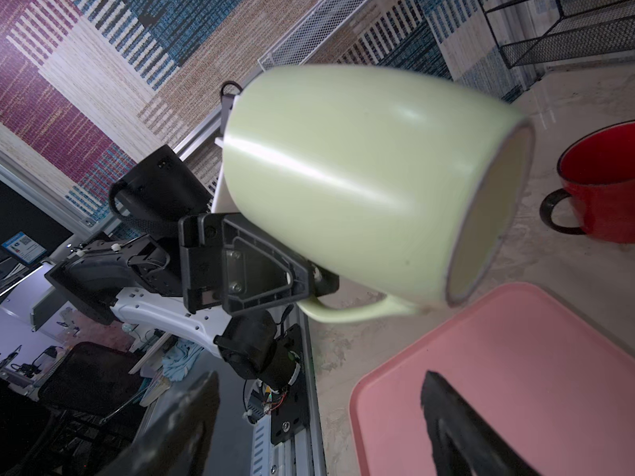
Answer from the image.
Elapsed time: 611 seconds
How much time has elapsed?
611 seconds

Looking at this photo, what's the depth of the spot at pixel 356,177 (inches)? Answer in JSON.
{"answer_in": 3.3}

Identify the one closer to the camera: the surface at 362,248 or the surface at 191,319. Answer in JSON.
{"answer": "surface at 362,248"}

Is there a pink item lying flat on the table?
Yes, there is.

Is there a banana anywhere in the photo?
No, there is no banana in the photo.

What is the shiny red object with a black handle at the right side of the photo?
It is a mug.

